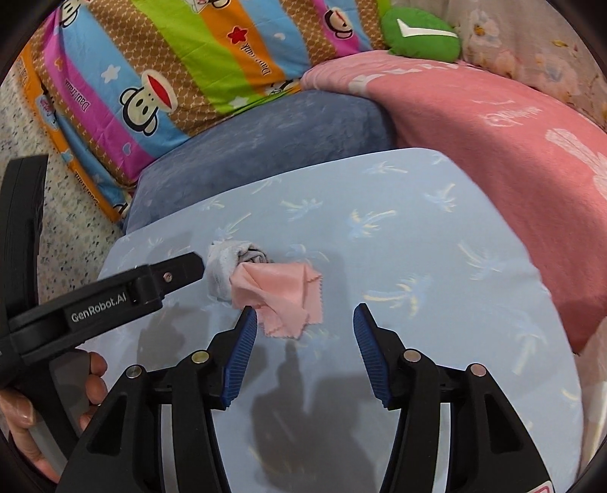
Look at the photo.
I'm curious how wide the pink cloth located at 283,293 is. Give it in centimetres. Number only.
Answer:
7.4
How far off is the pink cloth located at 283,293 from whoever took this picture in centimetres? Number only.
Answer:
18.3
